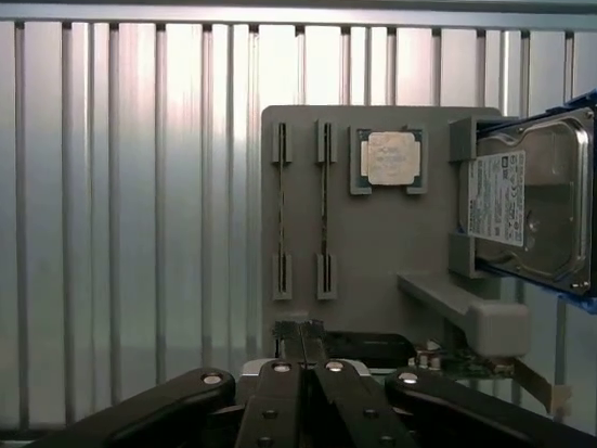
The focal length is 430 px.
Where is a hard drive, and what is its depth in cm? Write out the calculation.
Pixel: (541, 184)
Edge pixels: (540, 116), (540, 283)
Size in pixels = 283 - 116 = 167 px
Physical size ≈ 10.2 cm
Distance from the camera = focal length · physical size / size in pixels = 430 · 10.2 / 167 = 26.3 cm
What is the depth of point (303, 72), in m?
0.371
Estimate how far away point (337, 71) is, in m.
0.370
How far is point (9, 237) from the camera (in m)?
0.365
